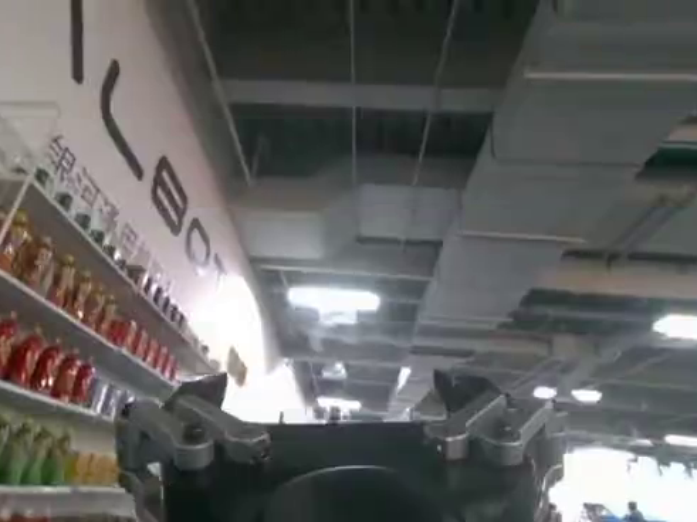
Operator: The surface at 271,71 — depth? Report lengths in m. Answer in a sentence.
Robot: From the lens, the surface at 271,71 is about 3.67 meters away.
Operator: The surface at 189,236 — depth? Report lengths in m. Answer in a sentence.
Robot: From the lens, the surface at 189,236 is about 3.89 meters away.
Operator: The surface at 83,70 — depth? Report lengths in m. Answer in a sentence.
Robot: From the lens, the surface at 83,70 is about 2.22 meters away.
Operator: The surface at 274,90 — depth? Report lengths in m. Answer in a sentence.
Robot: From the lens, the surface at 274,90 is about 3.71 meters away.
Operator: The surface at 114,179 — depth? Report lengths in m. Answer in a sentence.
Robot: From the lens, the surface at 114,179 is about 2.59 meters away.
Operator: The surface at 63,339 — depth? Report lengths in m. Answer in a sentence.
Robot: From the lens, the surface at 63,339 is about 1.95 meters away.
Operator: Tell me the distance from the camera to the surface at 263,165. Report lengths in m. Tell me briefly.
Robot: The depth at the surface at 263,165 is 5.13 meters.
